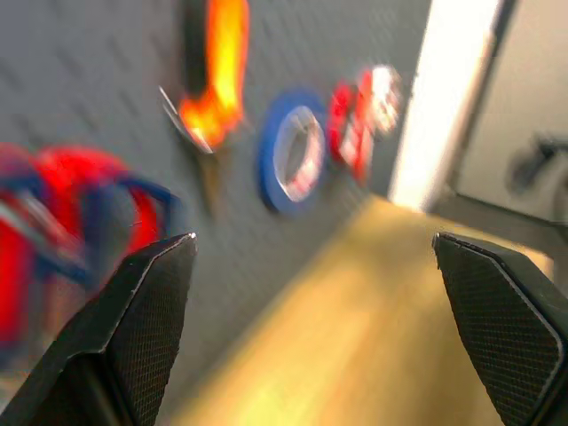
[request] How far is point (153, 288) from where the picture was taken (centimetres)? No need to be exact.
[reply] 7 cm from the camera.
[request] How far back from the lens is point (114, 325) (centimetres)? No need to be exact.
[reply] 6 cm from the camera.
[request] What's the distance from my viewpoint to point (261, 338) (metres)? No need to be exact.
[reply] Roughly 0.39 m.
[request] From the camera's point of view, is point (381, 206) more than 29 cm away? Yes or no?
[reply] yes
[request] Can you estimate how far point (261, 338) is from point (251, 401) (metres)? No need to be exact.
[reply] I get 0.07 m.
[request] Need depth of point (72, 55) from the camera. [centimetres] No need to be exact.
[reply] 17 cm, roughly.
